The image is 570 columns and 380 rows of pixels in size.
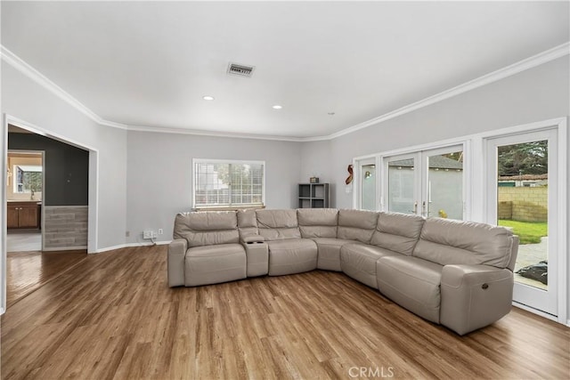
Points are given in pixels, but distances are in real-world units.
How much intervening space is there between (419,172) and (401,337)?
108 inches

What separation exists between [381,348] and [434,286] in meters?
0.82

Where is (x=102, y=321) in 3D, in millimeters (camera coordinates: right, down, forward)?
(-1792, 1297, 2455)

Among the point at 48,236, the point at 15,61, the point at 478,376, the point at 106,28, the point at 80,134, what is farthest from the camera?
the point at 48,236

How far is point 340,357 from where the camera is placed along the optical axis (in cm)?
195

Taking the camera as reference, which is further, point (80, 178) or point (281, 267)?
point (80, 178)

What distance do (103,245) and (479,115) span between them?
6794mm

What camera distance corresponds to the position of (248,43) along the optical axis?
7.65 feet

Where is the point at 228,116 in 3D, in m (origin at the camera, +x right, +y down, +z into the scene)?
(-1.07, -1.40, 4.71)

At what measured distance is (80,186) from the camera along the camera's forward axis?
5.46m

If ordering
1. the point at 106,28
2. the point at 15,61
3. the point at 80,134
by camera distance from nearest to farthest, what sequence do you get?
the point at 106,28, the point at 15,61, the point at 80,134

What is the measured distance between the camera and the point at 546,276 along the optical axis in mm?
2633

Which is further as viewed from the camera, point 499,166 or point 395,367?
point 499,166

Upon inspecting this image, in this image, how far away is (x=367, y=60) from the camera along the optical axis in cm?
264

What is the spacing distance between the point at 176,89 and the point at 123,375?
3197 mm

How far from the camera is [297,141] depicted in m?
6.85

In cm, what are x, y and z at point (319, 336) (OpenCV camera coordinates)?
(30, 131, 222)

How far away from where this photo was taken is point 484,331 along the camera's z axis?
2.32 metres

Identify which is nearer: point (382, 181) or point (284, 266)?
point (284, 266)

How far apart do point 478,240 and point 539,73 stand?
1.86 meters

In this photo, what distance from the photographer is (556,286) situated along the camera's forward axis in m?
2.50

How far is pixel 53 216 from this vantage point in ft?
17.1

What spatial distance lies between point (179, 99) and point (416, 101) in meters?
3.66
